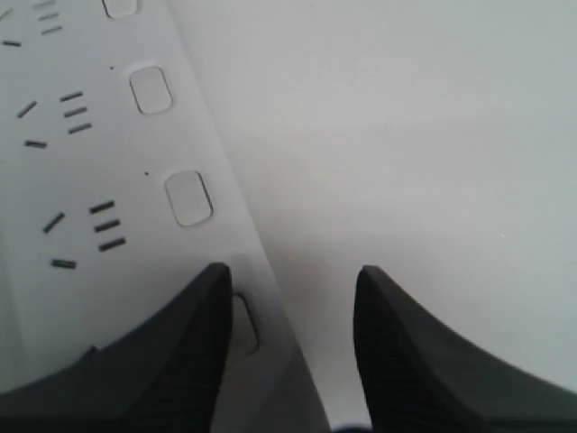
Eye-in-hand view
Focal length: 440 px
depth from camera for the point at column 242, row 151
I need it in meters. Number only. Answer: 0.163
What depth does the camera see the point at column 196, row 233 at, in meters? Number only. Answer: 0.131
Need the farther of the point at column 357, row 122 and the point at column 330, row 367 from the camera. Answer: point at column 357, row 122
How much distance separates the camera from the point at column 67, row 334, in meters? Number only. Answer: 0.120
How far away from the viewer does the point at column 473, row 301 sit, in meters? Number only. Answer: 0.149
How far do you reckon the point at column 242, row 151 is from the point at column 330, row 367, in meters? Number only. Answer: 0.080
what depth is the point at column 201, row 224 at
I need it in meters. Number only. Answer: 0.132
